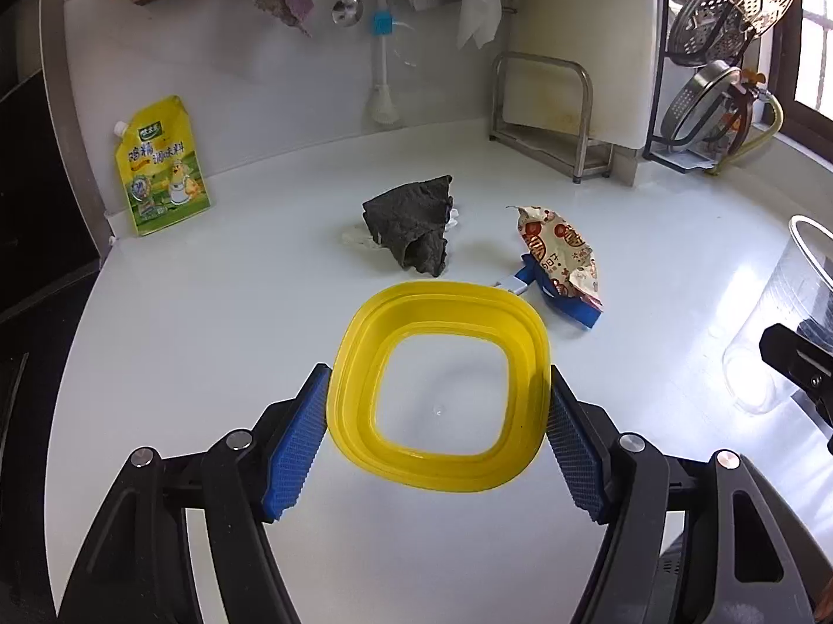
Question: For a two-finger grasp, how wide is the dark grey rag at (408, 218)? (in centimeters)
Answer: About 7.8 cm.

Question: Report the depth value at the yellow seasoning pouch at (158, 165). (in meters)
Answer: Maybe 0.370 m.

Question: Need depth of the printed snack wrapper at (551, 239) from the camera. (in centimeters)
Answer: 29.8 cm or so.

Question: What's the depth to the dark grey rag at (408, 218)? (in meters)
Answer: Its depth is about 0.316 m.

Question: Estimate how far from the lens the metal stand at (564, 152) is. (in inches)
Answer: The camera is 19.4 in from the metal stand at (564, 152).

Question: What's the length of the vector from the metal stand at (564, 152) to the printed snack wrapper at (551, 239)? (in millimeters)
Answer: Roughly 265 mm.

